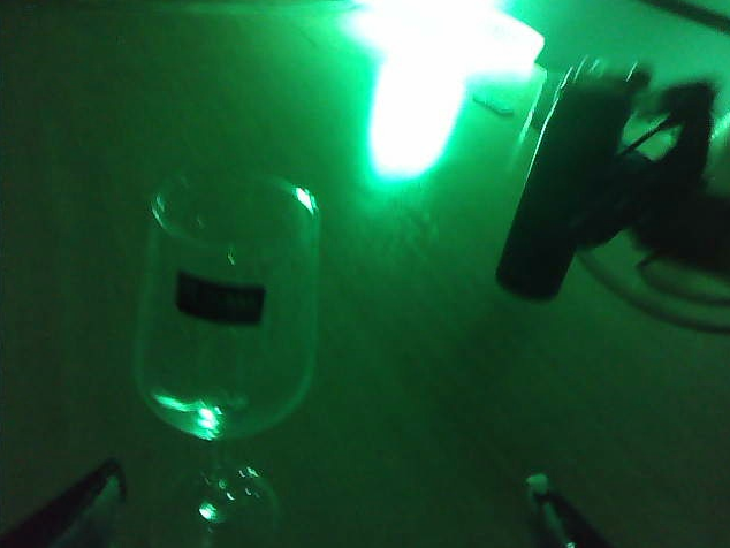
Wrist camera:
The camera depth at pixel 469,25 is 1503 mm.
Pixel 469,25 and pixel 88,488 are 1637 mm apart.
The z-distance from the camera to pixel 542,195 is 444 mm.
In camera coordinates, pixel 88,488 has a depth of 88 mm.
